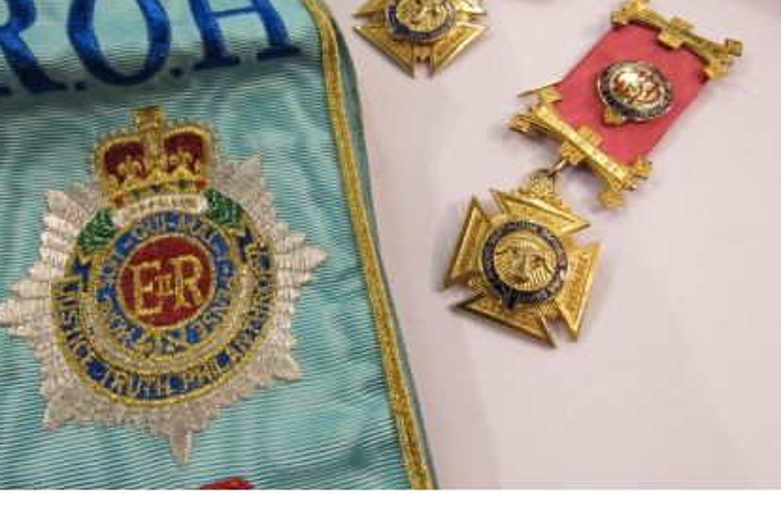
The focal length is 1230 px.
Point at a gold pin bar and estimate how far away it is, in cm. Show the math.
Position in the image: (680, 34)
Edges: (623, 4), (734, 63)
Apparent size = sqrt((734 - 623)**2 + (63 - 4)**2) = 126 px
Real size ~ 3.7 cm
Distance from the camera = focal length * real size / apparent size = 1230 * 3.7 / 126 = 36.1 cm
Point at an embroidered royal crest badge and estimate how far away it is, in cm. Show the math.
Position in the image: (161, 285)
Edges: (104, 424), (214, 138)
Apparent size = sqrt((214 - 104)**2 + (424 - 138)**2) = 306 px
Real size ~ 7.7 cm
Distance from the camera = focal length * real size / apparent size = 1230 * 7.7 / 306 = 31.0 cm
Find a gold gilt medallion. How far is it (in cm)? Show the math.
Position in the image: (525, 262)
Edges: (512, 191), (540, 341)
Apparent size = sqrt((540 - 512)**2 + (341 - 191)**2) = 153 px
Real size ~ 4.0 cm
Distance from the camera = focal length * real size / apparent size = 1230 * 4.0 / 153 = 32.2 cm
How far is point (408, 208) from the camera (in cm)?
33.2
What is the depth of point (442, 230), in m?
0.328
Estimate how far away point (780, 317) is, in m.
0.317
